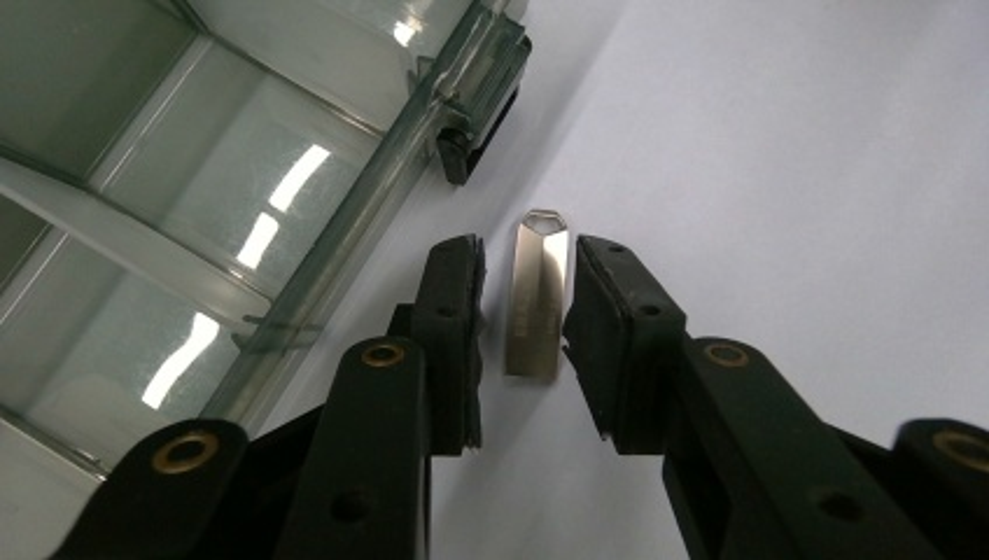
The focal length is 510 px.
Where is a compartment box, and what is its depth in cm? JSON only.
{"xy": [176, 176], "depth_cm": 11.6}
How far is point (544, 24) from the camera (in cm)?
12.7
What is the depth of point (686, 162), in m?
0.125
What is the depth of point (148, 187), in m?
0.115
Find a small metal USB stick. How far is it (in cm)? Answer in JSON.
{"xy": [537, 302], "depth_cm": 11.0}
